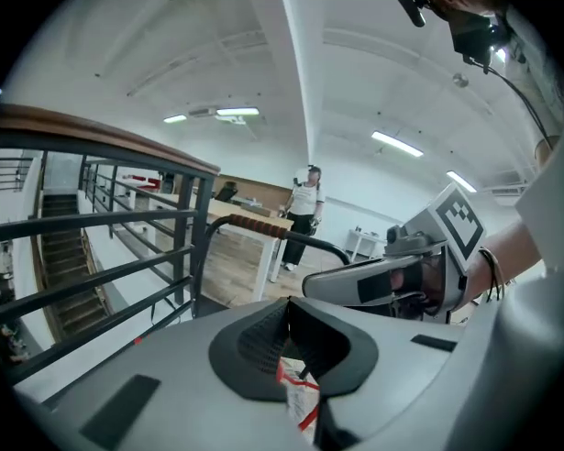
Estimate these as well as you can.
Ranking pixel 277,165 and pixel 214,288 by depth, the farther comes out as pixel 277,165.
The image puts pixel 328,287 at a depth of 0.4 ft.
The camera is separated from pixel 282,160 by 13.9 ft.
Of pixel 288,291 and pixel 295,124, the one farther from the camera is pixel 295,124.
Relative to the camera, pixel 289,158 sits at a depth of 13.7 ft.
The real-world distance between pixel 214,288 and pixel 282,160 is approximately 13.4 ft.
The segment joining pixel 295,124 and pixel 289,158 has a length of 7.8 ft.
